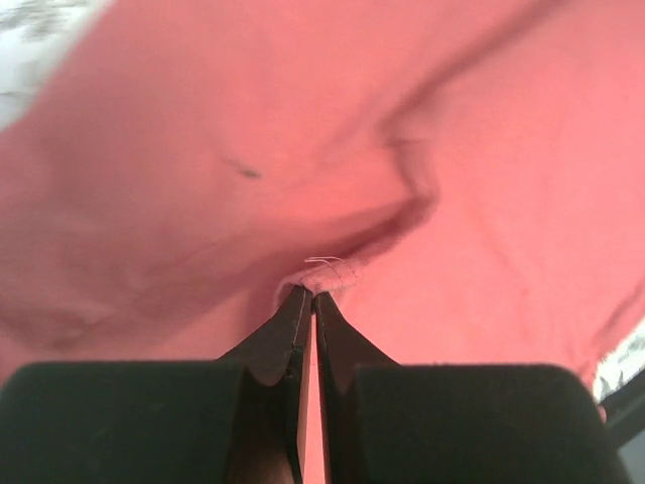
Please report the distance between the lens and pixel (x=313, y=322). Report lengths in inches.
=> Around 4.5in.
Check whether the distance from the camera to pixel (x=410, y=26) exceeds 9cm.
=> Yes.
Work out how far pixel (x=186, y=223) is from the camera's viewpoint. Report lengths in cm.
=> Around 15.1cm.
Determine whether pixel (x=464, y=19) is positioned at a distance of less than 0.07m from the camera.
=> No.
